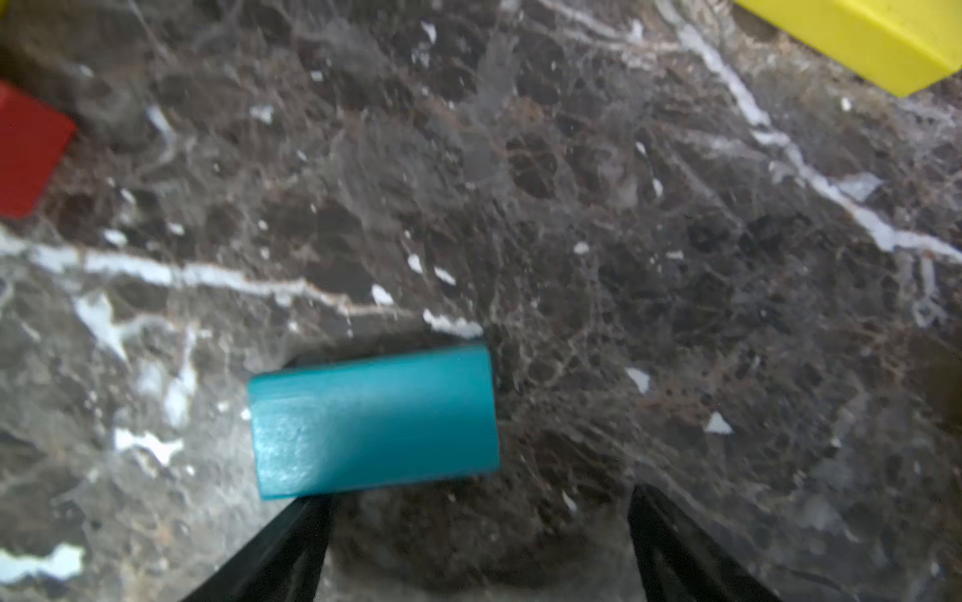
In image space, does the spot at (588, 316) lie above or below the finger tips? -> above
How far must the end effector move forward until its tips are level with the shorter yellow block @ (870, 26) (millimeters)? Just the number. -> 55
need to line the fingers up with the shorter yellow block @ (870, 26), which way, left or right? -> right
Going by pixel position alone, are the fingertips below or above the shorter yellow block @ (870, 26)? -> below
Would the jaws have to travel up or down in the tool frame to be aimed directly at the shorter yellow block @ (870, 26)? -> up
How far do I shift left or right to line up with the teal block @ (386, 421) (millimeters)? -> left 23
